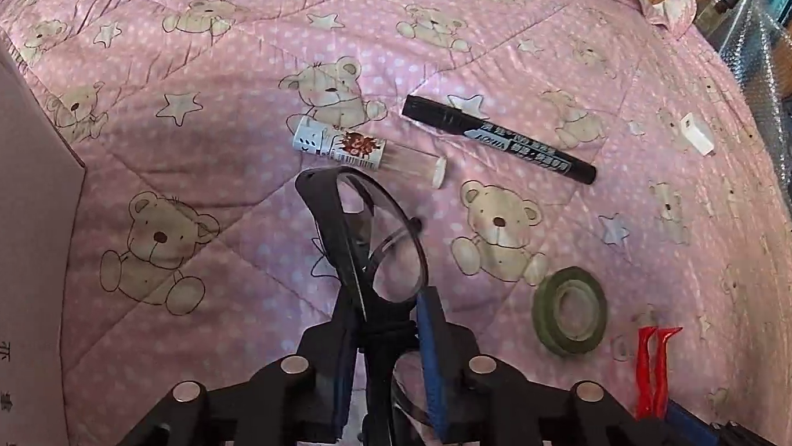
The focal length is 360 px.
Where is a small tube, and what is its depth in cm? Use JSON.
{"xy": [350, 147], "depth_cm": 17.9}
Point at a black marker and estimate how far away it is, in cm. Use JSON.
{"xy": [440, 115], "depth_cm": 19.9}
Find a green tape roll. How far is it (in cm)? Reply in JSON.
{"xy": [566, 338], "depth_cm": 15.4}
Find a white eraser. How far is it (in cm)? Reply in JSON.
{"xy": [688, 129], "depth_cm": 28.6}
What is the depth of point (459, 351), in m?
0.09
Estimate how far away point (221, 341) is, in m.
0.13
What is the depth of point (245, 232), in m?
0.15
